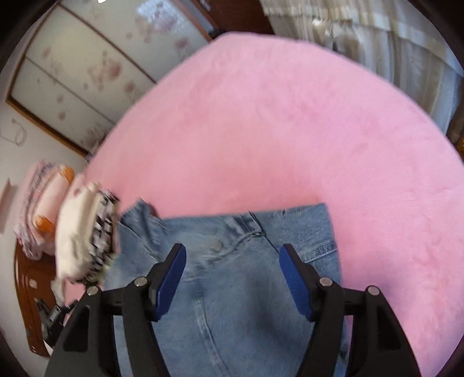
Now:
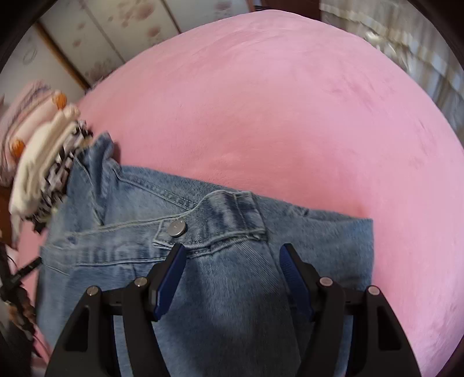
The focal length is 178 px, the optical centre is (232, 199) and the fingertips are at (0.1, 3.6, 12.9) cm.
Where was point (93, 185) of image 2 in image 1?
[144, 238]
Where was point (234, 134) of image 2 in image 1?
[231, 177]
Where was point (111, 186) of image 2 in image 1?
[161, 235]
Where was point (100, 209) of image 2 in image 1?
[156, 253]
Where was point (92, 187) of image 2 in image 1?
[141, 240]
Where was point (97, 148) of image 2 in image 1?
[139, 211]
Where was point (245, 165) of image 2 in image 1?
[243, 197]
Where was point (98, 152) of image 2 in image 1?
[140, 214]
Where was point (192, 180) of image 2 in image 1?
[215, 216]
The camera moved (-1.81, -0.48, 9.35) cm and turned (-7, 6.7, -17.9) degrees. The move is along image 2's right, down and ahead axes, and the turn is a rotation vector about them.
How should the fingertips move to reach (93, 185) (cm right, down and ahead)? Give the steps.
Match in image 1: (144, 238)
Lens distortion: too large to triangulate
Depth by eye ≈ 17.6 cm
Right of the camera ≈ -17.9 cm
Down from the camera ≈ -1.9 cm
Offset = (right, down, depth) - fingertips = (-17.9, -1.9, 17.6) - (0.1, 3.6, 12.9) = (-18.0, -5.5, 4.7) cm
Between the fingers? no
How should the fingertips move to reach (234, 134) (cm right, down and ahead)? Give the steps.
Match in image 1: (231, 177)
Lens distortion: too large to triangulate
Depth by eye ≈ 16.4 cm
Right of the camera ≈ 0.1 cm
Down from the camera ≈ -6.4 cm
Offset = (right, down, depth) - fingertips = (0.1, -6.4, 16.4) - (0.1, 3.6, 12.9) = (0.0, -10.0, 3.5) cm
Between the fingers? no
